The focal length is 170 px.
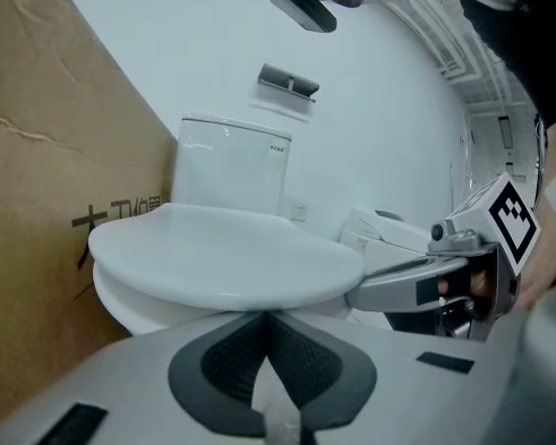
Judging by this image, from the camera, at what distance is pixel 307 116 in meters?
0.79

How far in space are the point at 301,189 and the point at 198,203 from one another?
53.2 centimetres

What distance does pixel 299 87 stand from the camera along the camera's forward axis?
2.332ft

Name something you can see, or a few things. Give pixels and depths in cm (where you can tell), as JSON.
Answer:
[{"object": "lid", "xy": [227, 254]}, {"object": "cistern", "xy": [233, 163], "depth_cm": 48.3}]

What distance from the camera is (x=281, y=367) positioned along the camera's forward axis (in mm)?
82

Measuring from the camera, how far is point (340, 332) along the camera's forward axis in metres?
0.07

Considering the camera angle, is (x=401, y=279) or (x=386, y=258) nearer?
(x=401, y=279)

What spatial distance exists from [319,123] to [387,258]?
0.72 m

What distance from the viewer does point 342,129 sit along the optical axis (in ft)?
2.86

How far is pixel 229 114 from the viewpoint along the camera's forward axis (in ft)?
2.18

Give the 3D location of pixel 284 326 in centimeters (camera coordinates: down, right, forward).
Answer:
(5.6, 0.4, 8.4)

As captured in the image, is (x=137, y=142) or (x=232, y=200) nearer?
(x=137, y=142)

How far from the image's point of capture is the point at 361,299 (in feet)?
0.43

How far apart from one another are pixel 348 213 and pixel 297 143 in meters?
0.50

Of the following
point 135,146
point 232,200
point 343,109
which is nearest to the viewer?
point 135,146

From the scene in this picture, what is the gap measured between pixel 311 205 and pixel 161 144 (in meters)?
0.72

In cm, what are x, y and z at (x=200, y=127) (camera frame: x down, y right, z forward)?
(-28.1, -22.1, 43.2)

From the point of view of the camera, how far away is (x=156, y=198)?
1.310 feet
